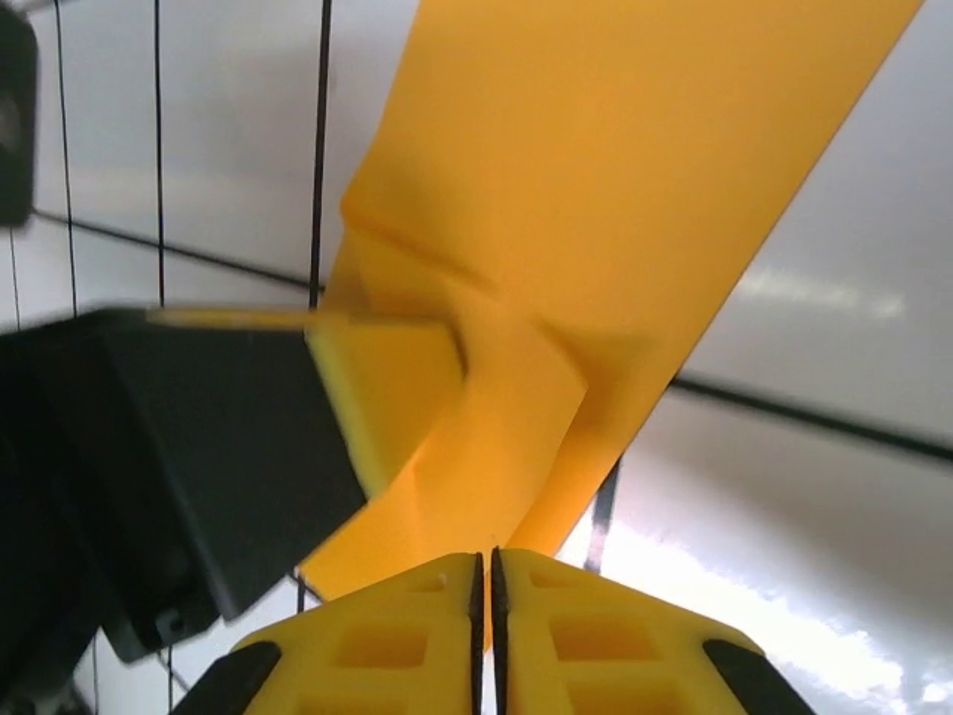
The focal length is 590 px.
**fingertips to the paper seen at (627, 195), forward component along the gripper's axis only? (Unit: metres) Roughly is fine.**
0.04 m

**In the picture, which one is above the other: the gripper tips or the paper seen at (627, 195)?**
the paper seen at (627, 195)

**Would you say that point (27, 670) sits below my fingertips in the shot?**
yes

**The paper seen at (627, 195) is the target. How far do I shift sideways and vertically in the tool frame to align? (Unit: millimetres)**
right by 26 mm, up by 52 mm

